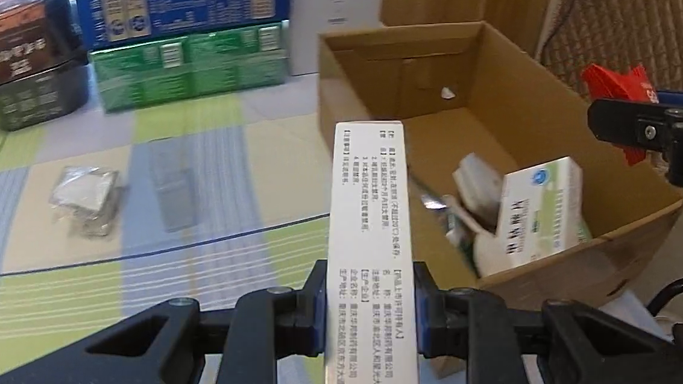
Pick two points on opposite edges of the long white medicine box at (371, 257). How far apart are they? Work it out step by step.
True size ≈ 2.5 cm
Edges: (327, 257), (412, 257)
Size in the image = 412 - 327 = 85 px
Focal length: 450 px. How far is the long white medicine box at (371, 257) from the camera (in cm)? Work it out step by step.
Distance = focal length * true size / size in the image = 450 * 2.5 / 85 = 13.2 cm
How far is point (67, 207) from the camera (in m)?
0.357
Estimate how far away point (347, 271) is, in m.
0.125
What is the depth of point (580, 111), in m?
0.398
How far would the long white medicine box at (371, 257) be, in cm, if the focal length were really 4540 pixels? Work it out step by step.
Distance = focal length * true size / size in the image = 4540 * 2.5 / 85 = 133.5 cm
